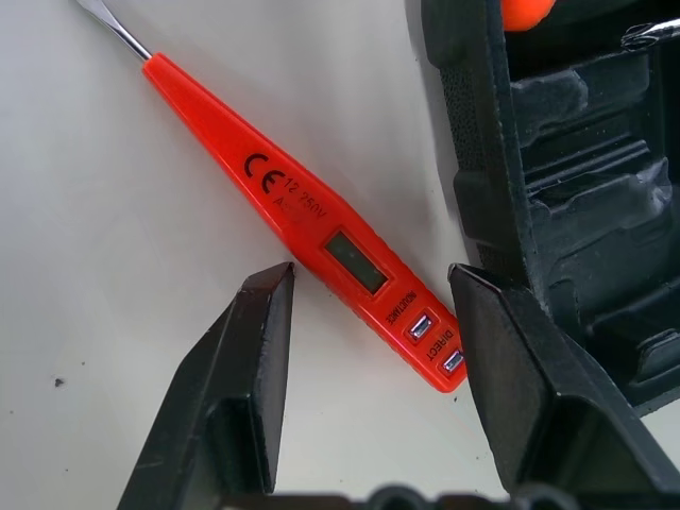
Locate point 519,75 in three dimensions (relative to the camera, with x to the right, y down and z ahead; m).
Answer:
(0.040, -0.041, 0.093)

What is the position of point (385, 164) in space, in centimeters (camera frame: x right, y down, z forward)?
(1.1, -2.2, 9.8)

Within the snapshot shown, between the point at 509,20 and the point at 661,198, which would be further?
the point at 661,198

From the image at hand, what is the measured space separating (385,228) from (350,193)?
0.49 inches

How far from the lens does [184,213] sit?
90 mm

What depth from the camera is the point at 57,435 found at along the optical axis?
0.09m

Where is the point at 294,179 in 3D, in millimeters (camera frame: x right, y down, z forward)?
(-10, -17, 89)

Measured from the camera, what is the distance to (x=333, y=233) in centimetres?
9.2

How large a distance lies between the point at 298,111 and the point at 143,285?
0.05 meters

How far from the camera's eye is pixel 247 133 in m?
0.09

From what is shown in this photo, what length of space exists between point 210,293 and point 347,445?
0.06m

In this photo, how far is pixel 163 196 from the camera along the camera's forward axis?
0.289 ft

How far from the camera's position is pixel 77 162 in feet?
0.27

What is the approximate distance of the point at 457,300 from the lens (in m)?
0.11

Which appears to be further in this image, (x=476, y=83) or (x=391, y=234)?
(x=391, y=234)

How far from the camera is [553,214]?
0.09m

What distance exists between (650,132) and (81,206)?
138 millimetres

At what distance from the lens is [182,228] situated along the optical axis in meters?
0.09
